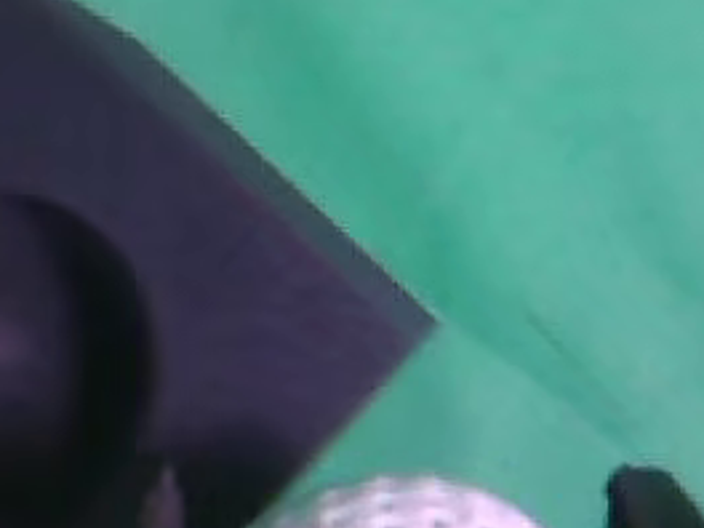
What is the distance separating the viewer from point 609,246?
0.874 feet

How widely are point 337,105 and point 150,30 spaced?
4.0 cm

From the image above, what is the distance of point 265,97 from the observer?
258 millimetres

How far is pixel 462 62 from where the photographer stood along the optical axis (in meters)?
0.261

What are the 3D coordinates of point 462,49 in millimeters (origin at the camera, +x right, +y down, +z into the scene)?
(22, -43, 260)

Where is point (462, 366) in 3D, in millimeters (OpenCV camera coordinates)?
(23, 21, 269)

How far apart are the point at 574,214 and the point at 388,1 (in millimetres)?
58

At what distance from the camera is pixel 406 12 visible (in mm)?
259

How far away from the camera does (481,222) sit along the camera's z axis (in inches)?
10.47

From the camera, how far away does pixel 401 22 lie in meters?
0.259

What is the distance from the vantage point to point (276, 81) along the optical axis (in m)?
0.258

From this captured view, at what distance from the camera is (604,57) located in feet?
0.854

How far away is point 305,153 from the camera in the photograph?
259 millimetres

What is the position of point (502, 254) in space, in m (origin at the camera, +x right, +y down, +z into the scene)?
(0.031, -0.002, 0.267)
